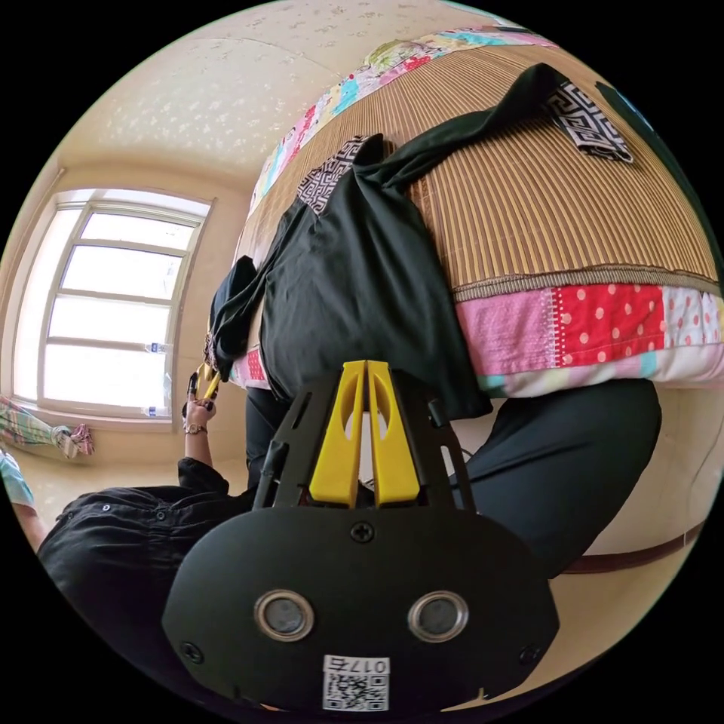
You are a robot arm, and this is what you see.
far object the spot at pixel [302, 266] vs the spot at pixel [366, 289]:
the spot at pixel [302, 266]
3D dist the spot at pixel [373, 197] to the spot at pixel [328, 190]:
180mm
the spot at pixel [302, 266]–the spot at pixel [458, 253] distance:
291mm
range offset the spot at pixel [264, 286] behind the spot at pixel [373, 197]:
286mm
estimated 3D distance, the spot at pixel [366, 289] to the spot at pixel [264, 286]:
411mm
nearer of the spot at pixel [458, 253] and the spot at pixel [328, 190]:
the spot at pixel [458, 253]
